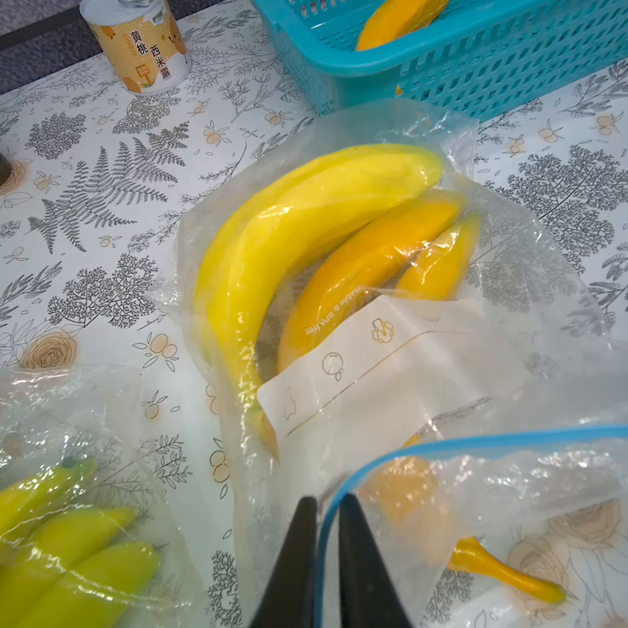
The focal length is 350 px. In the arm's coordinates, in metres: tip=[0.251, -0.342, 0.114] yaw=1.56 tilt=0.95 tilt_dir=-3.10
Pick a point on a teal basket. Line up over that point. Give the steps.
Teal basket: pixel (500, 51)
Where the gripper would land: (322, 511)
Offset right in the picture ≈ 0.109 m
Offset up in the picture ≈ 0.233 m
Picture right, in the arm's axes = (cos(yaw), sin(yaw)) = (cos(1.56), sin(1.56)) = (0.011, 1.000)
Picture up, in the arm's axes = (-sin(yaw), cos(yaw)) = (-1.000, 0.011)
Move = offset right × picture right + offset up × picture up = 0.109 × (0.011, 1.000) + 0.233 × (-1.000, 0.011) = (-0.232, 0.112) m
Goal = tip + move = (0.251, -0.342) + (-0.232, 0.112) = (0.019, -0.230) m
Distance to move = √((-0.232)² + 0.112²) = 0.258 m
Lined up before moving (within 0.02 m)? 0.258 ≥ 0.02, so no
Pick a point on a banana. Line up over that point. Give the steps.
Banana: pixel (95, 592)
Where the gripper would land: (322, 511)
Offset right in the picture ≈ -0.110 m
Offset up in the picture ≈ -0.031 m
Picture right, in the arm's axes = (cos(yaw), sin(yaw)) = (cos(1.56), sin(1.56)) = (0.011, 1.000)
Picture up, in the arm's axes = (-sin(yaw), cos(yaw)) = (-1.000, 0.011)
Move = offset right × picture right + offset up × picture up = -0.110 × (0.011, 1.000) + (-0.031) × (-1.000, 0.011) = (0.030, -0.110) m
Goal = tip + move = (0.251, -0.342) + (0.030, -0.110) = (0.281, -0.452) m
Distance to move = √(0.030² + (-0.110)²) = 0.114 m
Lined up before moving (within 0.02 m)? 0.114 ≥ 0.02, so no
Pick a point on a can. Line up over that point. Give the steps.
Can: pixel (134, 27)
Where the gripper would land: (322, 511)
Offset right in the picture ≈ -0.164 m
Offset up in the picture ≈ 0.344 m
Picture right, in the arm's axes = (cos(yaw), sin(yaw)) = (cos(1.56), sin(1.56)) = (0.011, 1.000)
Picture up, in the arm's axes = (-sin(yaw), cos(yaw)) = (-1.000, 0.011)
Move = offset right × picture right + offset up × picture up = -0.164 × (0.011, 1.000) + 0.344 × (-1.000, 0.011) = (-0.346, -0.160) m
Goal = tip + move = (0.251, -0.342) + (-0.346, -0.160) = (-0.095, -0.502) m
Distance to move = √((-0.346)² + (-0.160)²) = 0.381 m
Lined up before moving (within 0.02 m)? 0.381 ≥ 0.02, so no
